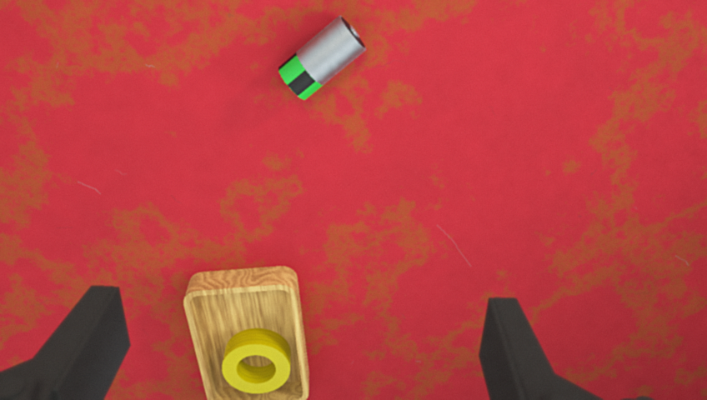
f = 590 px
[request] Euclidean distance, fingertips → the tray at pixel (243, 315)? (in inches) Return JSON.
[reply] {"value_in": 13.7}
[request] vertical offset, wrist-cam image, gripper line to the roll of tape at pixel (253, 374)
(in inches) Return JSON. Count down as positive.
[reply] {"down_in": 10.7}
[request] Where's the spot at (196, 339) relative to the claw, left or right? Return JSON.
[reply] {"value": "left"}
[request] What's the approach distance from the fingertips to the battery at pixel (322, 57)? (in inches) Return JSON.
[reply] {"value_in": 9.4}
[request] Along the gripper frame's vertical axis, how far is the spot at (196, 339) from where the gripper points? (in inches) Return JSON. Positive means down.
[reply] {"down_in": 8.7}
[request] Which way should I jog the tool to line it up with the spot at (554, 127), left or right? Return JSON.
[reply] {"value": "right"}
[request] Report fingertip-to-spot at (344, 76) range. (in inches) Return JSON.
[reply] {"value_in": 10.5}
